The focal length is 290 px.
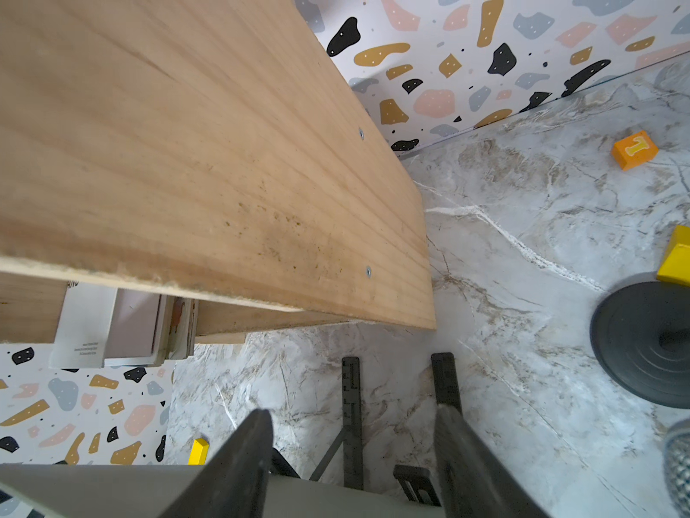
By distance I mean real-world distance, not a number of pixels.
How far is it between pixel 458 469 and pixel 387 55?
15.48 inches

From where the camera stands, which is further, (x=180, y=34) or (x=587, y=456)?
(x=587, y=456)

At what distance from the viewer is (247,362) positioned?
1.899 feet

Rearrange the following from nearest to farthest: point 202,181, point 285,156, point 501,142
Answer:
point 202,181 < point 285,156 < point 501,142

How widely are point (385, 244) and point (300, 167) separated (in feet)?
0.424

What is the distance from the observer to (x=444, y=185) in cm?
44.1

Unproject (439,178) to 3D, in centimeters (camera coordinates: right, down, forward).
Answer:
(14.9, -11.6, 44.7)

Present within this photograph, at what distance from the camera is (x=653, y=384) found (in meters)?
0.268

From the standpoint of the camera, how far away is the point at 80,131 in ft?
0.288

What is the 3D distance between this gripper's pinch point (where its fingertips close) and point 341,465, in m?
0.410

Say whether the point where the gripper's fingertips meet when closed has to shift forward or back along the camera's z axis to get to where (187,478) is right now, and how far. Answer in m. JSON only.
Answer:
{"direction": "forward", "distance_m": 0.069}

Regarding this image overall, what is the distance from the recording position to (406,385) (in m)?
0.407

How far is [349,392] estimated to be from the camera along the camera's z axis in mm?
443

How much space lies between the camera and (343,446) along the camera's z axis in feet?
1.404

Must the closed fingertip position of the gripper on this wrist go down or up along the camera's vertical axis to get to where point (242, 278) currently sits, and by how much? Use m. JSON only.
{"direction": "up", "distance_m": 0.042}

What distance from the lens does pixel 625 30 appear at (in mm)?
314

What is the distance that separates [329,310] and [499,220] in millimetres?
312

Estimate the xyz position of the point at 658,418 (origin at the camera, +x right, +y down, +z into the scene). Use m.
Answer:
(0.308, 0.145, 0.273)

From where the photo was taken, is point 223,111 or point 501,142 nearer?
point 223,111

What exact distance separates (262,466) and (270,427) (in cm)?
1.1

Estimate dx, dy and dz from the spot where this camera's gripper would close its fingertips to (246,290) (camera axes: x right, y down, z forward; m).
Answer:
(-0.047, -0.037, 0.035)

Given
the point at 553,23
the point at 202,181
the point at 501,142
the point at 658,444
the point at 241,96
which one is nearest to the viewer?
the point at 202,181

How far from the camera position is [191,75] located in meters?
0.124

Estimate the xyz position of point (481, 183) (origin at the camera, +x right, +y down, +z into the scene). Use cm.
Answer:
(19.8, -10.1, 41.2)

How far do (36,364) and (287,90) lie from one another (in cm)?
70.7

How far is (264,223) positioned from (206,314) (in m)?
0.229

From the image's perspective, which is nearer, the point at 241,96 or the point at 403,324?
the point at 241,96
